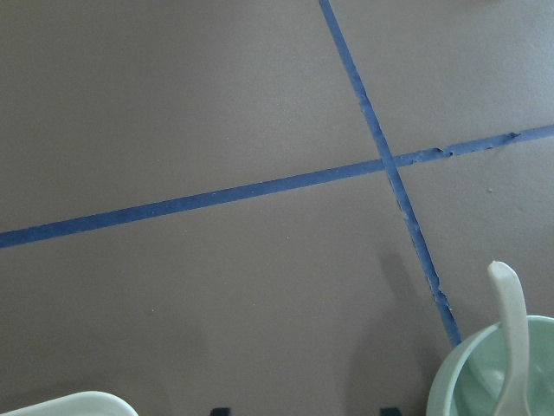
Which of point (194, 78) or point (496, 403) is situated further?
point (194, 78)

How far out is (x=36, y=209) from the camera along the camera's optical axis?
0.262m

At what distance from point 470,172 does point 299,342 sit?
0.200 m

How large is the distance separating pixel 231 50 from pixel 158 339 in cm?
22.7

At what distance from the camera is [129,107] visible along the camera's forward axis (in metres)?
0.297

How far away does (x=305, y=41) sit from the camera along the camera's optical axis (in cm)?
34.6

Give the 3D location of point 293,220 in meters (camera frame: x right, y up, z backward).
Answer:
(0.012, -0.007, -0.292)

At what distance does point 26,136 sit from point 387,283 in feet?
0.893

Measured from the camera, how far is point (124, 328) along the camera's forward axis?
24.9cm

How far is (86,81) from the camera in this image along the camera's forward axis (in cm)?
29.7

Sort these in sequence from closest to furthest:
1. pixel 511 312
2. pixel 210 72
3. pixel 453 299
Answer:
pixel 511 312 → pixel 453 299 → pixel 210 72

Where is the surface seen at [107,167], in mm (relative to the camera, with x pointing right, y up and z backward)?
(-118, 30, -279)

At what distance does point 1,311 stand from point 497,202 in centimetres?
36.3

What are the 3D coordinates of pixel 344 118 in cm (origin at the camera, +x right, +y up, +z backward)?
(5.5, 7.5, -32.8)

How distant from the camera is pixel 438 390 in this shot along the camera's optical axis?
23.2cm

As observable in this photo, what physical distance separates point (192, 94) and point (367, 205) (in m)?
0.159

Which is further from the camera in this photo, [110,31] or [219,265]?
[110,31]

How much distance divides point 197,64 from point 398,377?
274 mm

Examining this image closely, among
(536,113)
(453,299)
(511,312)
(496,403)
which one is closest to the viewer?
(511,312)

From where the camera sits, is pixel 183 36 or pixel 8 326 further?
pixel 183 36

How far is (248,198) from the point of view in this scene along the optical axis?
291 mm

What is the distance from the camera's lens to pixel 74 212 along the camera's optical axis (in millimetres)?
266

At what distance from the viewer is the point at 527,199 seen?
33.6 centimetres
